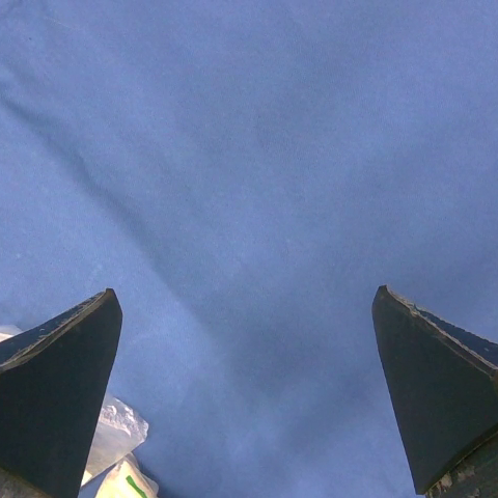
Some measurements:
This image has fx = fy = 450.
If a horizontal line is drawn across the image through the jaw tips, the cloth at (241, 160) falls above it.
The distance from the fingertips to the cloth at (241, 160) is 9.6 cm.
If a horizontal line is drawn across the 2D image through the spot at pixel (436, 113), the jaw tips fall below it.
